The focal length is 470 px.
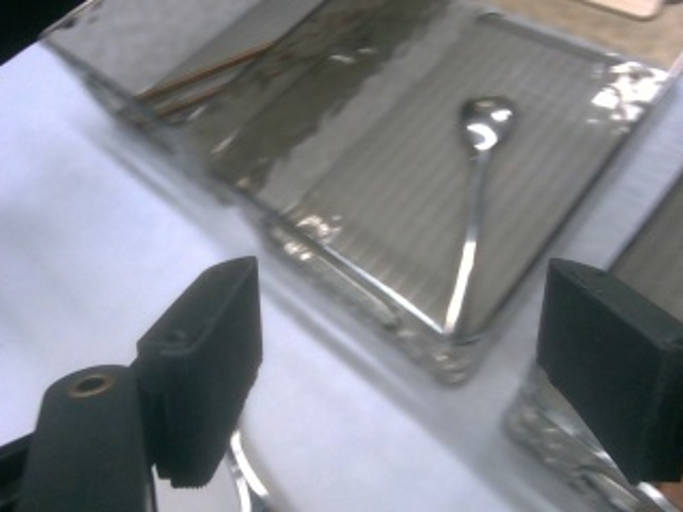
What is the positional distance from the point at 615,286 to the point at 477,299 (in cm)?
17.0

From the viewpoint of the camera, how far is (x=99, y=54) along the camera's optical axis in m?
0.34

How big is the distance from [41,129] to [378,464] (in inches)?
14.51

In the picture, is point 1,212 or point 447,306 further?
point 1,212

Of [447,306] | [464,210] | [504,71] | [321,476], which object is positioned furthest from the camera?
[504,71]

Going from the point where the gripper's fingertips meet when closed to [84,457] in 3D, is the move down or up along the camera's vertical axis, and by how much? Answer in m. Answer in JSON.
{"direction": "down", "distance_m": 0.016}

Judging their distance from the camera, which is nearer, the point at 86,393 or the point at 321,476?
the point at 86,393

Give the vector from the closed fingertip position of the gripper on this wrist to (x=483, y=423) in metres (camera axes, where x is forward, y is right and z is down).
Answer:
(0.109, 0.056, 0.074)

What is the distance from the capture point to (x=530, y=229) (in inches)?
10.41

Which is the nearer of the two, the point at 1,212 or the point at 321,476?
the point at 321,476

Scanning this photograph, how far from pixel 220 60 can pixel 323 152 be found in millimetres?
142

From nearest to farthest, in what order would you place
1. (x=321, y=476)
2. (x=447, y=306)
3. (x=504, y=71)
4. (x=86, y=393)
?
1. (x=86, y=393)
2. (x=321, y=476)
3. (x=447, y=306)
4. (x=504, y=71)

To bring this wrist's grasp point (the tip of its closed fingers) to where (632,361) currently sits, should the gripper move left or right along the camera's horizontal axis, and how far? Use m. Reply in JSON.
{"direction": "right", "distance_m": 0.033}

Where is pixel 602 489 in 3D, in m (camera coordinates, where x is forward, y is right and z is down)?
(0.176, 0.102, 0.091)

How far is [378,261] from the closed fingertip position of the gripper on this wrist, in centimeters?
16.0

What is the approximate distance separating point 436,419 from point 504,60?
25.6 centimetres

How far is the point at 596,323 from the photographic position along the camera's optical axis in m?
0.08

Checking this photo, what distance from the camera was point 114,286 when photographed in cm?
29.8

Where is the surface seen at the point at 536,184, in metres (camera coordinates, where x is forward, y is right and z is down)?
(0.278, 0.119, -0.044)

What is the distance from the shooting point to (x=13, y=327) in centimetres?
29.6

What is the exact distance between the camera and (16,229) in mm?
336

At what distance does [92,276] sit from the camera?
12.00 inches

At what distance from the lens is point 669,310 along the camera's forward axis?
0.749ft

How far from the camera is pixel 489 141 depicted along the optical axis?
29.8 cm

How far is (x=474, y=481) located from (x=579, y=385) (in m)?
0.15

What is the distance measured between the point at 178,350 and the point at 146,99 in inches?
14.24

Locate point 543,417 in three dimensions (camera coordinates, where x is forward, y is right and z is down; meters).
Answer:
(0.177, 0.079, 0.063)
